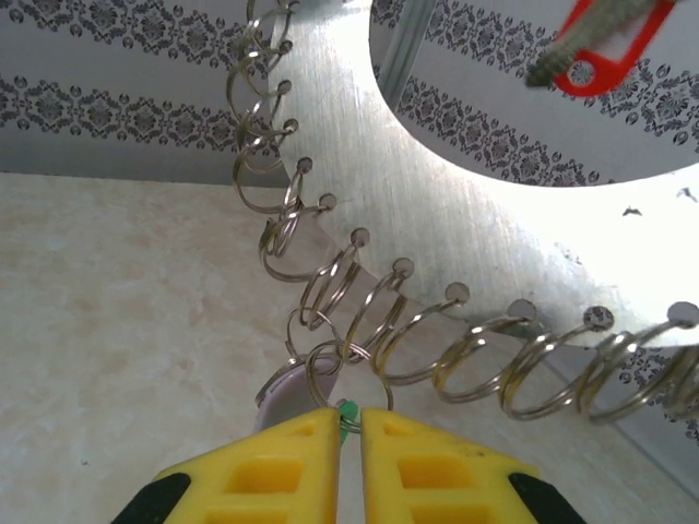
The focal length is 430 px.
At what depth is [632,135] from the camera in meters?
0.523

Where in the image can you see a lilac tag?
(275, 395)

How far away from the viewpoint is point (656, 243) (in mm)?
68

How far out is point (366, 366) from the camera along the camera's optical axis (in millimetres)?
465

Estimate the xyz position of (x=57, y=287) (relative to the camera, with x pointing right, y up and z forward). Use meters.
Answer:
(-0.283, -0.020, 0.412)

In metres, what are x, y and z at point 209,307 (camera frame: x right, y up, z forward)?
(-0.151, -0.044, 0.459)

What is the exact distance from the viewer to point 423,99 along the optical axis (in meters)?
0.783

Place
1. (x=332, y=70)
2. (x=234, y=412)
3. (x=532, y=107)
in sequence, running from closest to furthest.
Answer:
(x=332, y=70), (x=234, y=412), (x=532, y=107)

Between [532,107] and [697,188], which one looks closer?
[697,188]

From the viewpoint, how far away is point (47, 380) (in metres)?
0.331

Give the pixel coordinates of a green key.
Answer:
(347, 412)

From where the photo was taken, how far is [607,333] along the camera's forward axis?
0.226 ft

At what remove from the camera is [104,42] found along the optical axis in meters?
0.565

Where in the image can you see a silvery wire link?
(277,234)

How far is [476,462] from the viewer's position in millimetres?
67

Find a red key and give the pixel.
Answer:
(606, 44)

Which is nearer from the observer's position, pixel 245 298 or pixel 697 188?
pixel 697 188

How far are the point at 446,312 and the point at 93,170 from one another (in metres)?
0.716

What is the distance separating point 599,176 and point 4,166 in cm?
80.2

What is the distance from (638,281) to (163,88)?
0.706 metres
